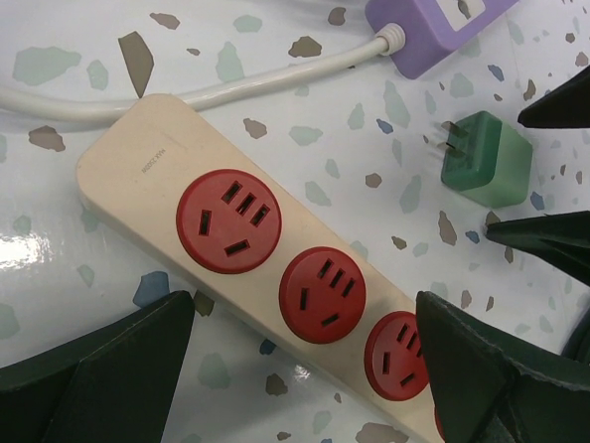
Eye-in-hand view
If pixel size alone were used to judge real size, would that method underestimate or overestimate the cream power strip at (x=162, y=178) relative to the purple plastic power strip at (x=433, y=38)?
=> overestimate
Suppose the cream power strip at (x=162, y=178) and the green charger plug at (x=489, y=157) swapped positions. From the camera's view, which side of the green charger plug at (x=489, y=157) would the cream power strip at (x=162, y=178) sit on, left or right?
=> right
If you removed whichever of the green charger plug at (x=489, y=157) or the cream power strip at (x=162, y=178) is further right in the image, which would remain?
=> the cream power strip
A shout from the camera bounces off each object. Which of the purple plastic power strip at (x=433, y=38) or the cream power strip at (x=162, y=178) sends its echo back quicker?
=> the cream power strip
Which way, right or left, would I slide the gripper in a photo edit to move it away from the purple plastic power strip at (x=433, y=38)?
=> left
